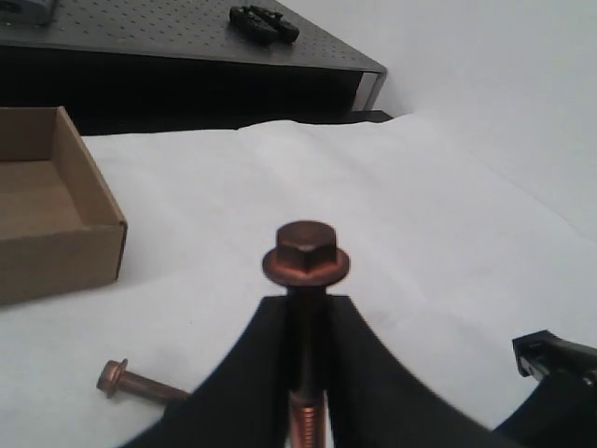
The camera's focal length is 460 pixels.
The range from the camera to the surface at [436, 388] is 324 mm.
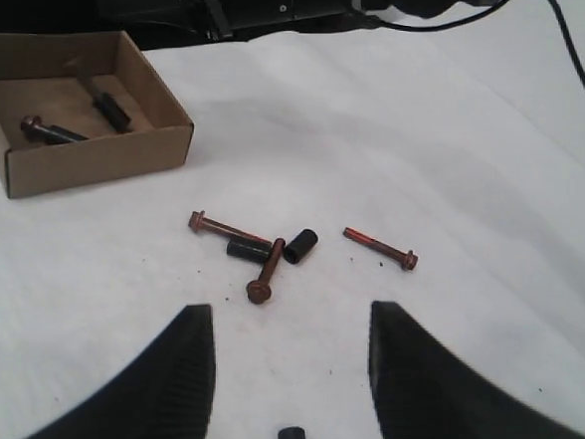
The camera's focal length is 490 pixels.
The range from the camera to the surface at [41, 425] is 283 mm.
